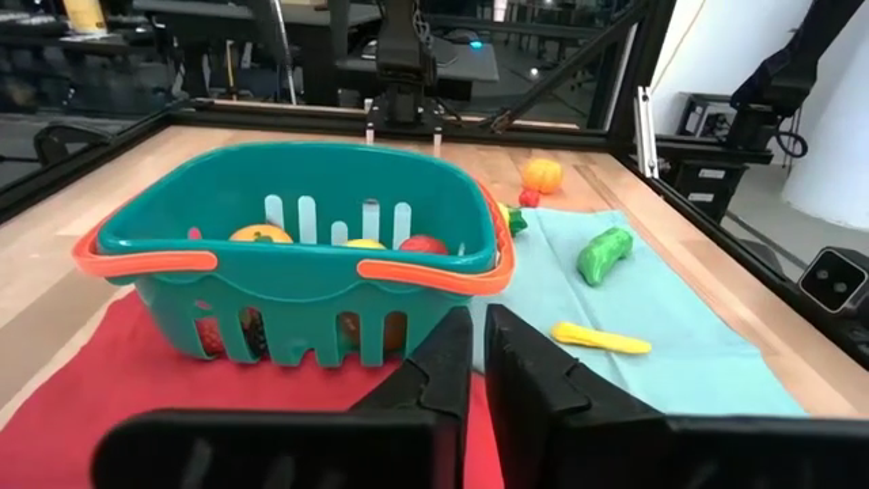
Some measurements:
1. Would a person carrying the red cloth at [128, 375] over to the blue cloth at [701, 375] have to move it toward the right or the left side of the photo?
right
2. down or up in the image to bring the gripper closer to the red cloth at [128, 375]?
down
